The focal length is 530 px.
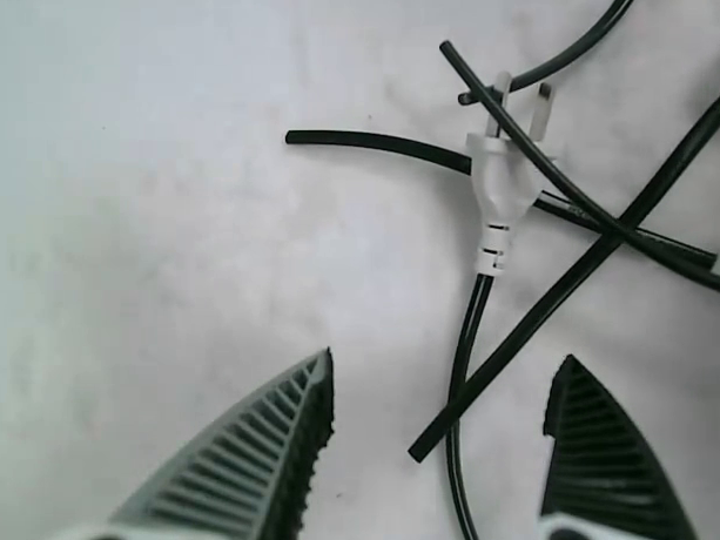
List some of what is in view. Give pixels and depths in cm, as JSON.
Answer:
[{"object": "loose white two-prong plug", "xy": [502, 170], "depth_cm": 14.7}]

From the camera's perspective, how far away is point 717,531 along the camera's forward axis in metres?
0.133

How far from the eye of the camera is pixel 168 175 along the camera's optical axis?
0.187 metres

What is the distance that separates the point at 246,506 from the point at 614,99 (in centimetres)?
14.6

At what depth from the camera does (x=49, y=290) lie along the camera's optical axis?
19.1cm

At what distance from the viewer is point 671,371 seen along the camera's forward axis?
0.463 ft

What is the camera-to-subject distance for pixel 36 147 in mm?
202

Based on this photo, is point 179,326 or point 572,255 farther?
point 179,326

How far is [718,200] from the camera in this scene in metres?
0.145

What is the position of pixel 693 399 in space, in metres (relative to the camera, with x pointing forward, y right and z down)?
(0.139, 0.088, 0.034)

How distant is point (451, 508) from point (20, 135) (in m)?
0.204

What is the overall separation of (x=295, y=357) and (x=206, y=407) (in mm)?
34

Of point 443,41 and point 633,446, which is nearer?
point 633,446

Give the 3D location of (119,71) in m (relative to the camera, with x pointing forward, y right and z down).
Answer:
(0.200, -0.090, -0.074)

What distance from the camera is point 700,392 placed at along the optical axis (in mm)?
139

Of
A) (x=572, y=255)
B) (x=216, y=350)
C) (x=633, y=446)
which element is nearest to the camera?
(x=633, y=446)

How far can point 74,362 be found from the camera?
18.4 cm
